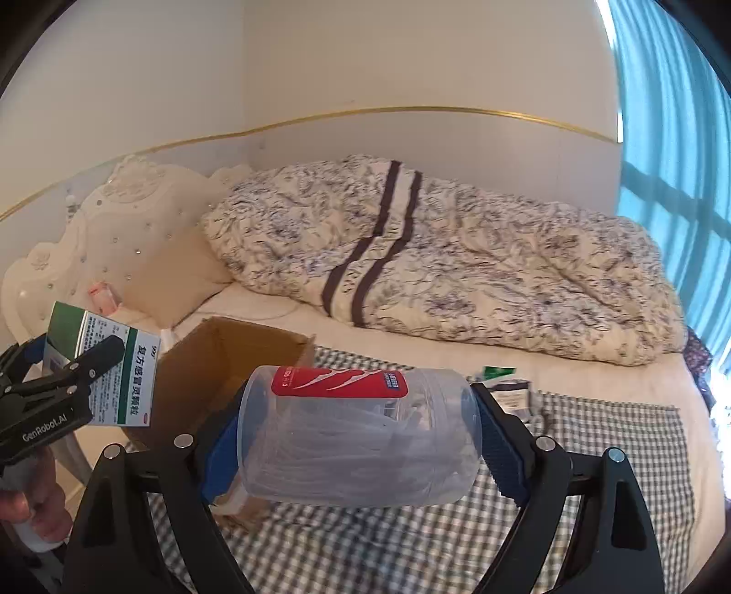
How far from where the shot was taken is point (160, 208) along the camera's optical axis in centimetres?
97.2

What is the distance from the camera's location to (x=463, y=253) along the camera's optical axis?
0.794 meters

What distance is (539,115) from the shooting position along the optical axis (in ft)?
2.692

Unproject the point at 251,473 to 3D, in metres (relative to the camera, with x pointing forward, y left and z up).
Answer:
(0.081, 0.040, -0.058)

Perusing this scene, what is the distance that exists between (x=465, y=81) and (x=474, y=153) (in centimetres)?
35.4

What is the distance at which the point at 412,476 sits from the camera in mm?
83

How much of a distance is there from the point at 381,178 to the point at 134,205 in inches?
41.24

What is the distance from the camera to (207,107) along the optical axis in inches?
43.55

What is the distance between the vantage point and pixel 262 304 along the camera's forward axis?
0.796 m

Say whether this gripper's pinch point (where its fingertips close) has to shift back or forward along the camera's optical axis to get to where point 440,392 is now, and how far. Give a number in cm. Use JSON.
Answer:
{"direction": "back", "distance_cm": 3.4}

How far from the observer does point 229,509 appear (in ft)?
0.766

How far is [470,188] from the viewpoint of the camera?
3.120 ft

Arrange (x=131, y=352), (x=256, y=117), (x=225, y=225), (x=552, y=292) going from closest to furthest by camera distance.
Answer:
(x=131, y=352), (x=552, y=292), (x=225, y=225), (x=256, y=117)

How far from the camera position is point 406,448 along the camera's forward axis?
0.277 ft

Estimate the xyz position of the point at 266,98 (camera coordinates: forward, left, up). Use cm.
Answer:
(125.6, 58.4, 123.1)

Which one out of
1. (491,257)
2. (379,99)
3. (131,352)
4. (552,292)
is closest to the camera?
(131,352)

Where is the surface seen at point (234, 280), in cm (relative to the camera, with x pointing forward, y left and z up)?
(92.5, 46.5, 9.6)

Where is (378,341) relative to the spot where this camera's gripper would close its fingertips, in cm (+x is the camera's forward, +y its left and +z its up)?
(50.4, -2.8, -4.0)

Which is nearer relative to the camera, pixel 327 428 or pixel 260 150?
pixel 327 428

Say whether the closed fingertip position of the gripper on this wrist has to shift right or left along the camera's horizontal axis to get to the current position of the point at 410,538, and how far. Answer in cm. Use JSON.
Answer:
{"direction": "right", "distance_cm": 5.6}

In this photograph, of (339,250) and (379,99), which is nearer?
(339,250)

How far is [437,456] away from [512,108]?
1336 millimetres

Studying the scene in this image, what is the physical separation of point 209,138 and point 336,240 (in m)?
1.115

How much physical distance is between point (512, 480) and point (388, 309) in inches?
22.94

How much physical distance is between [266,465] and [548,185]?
135.2 cm

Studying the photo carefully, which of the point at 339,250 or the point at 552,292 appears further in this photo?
the point at 339,250

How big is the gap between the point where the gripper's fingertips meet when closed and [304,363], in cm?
26.4
